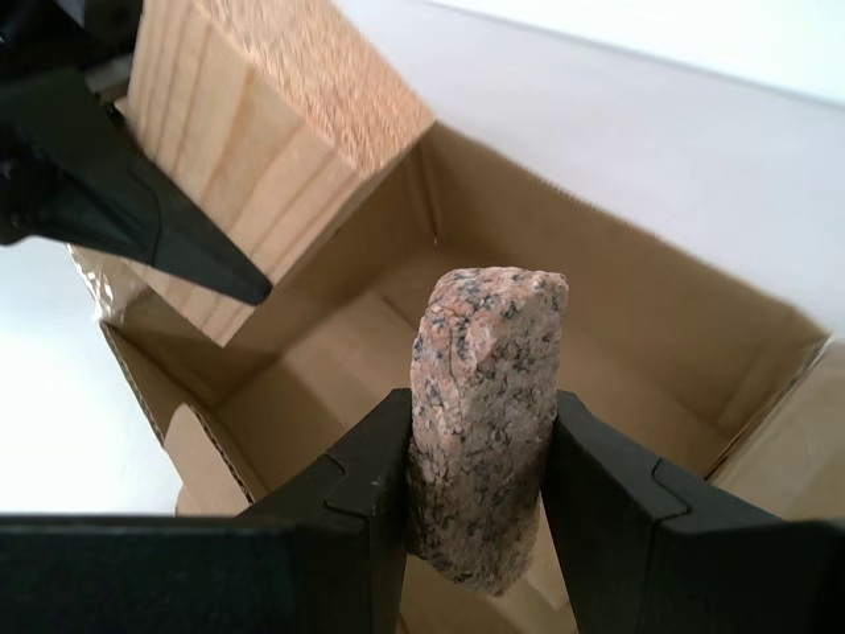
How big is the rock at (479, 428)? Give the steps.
Physical span ≈ 5.7 cm
Edge pixels: (464, 586), (495, 267)
Apparent span = √((495 - 464)² + (586 - 267)²) = 321 px
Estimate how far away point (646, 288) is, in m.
0.240
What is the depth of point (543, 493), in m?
0.096
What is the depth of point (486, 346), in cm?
7.8
